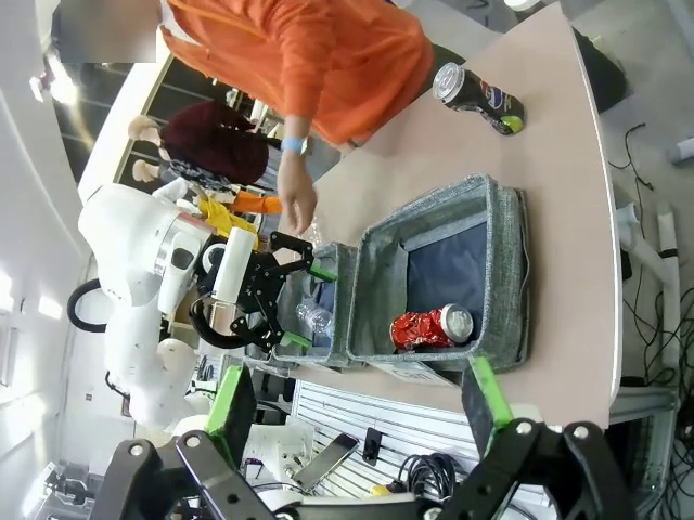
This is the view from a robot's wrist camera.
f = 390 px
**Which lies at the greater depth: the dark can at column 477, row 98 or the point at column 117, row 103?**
The point at column 117, row 103

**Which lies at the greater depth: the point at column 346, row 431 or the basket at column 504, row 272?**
The point at column 346, row 431

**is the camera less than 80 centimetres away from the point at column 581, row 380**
Yes

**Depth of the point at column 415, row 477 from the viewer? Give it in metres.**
0.666 metres

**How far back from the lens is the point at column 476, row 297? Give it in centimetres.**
49.3 centimetres

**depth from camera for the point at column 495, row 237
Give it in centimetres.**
40.0 centimetres

